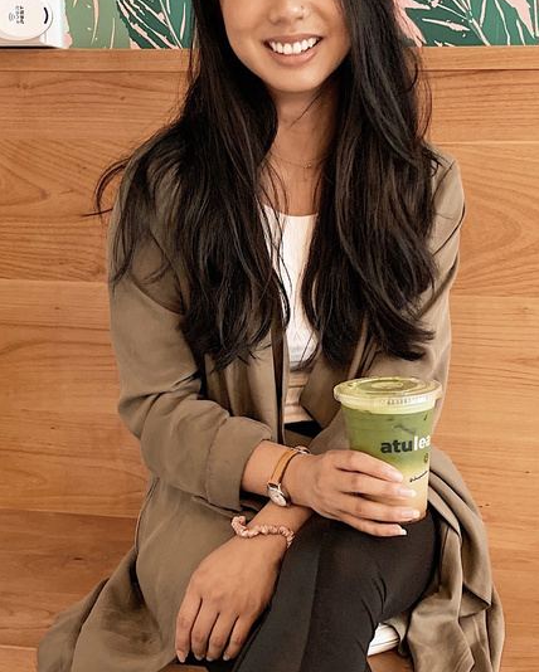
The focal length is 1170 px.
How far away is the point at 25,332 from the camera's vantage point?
199cm

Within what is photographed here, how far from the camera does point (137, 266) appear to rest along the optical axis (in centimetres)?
158

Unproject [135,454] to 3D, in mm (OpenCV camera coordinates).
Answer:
(-227, 201, 1978)

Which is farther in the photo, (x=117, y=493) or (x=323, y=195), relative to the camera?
(x=117, y=493)

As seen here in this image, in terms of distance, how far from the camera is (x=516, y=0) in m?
1.81

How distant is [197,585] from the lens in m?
1.39

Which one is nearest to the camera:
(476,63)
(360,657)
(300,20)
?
(360,657)

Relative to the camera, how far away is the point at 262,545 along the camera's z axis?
1.39 m

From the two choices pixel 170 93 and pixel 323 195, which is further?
pixel 170 93

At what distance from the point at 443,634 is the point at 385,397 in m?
0.38

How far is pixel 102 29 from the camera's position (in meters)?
1.94

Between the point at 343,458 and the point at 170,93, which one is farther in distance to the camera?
the point at 170,93

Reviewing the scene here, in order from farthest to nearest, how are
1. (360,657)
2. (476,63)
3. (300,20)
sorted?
(476,63)
(300,20)
(360,657)

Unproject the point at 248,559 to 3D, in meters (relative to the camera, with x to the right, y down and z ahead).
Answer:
(-0.02, 0.26, 1.38)

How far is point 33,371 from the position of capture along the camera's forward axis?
6.55 ft

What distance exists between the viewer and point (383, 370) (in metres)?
1.54

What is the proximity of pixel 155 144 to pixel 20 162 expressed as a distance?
43 centimetres

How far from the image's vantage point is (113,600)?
1553 millimetres

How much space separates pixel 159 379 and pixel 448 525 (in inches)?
16.5

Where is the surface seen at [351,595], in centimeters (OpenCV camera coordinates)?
(9, 28, 129)

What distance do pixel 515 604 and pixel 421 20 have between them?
2.95 feet

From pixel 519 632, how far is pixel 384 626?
256 millimetres

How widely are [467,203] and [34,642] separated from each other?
3.01ft
